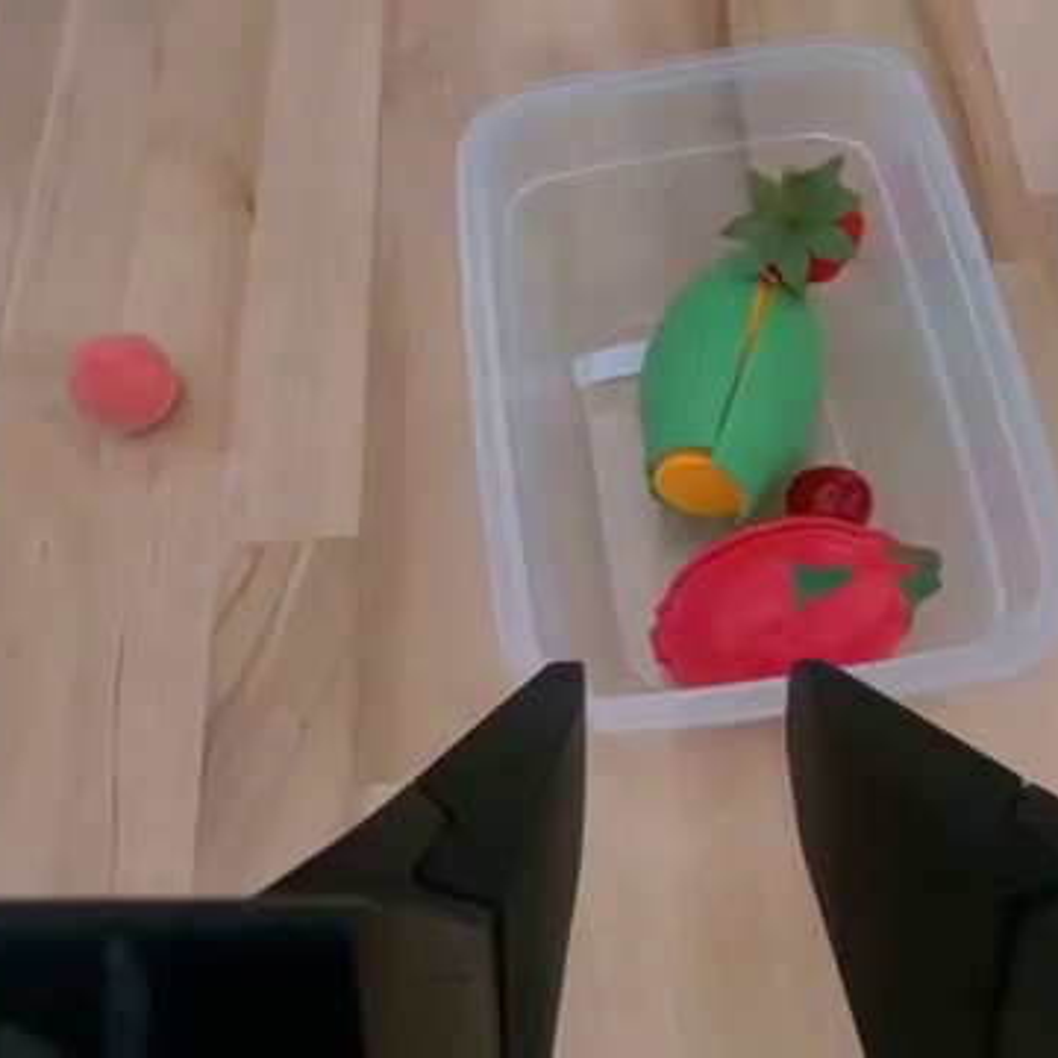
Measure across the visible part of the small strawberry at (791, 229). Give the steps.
Physical size ≈ 3.5 cm
Edge pixels: (737, 239), (861, 217)
Size in pixels = √((861 − 737)² + (239 − 217)²) = 126 px
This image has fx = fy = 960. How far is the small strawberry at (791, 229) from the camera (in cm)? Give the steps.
Depth = focal length × physical size ÷ size in pixels = 960 × 3.5 ÷ 126 = 26.7 cm
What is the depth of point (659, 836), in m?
0.264
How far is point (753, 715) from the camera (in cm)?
19.3
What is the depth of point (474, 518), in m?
0.301
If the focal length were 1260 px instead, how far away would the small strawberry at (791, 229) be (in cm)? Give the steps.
Depth = focal length × physical size ÷ size in pixels = 1260 × 3.5 ÷ 126 = 35.0 cm
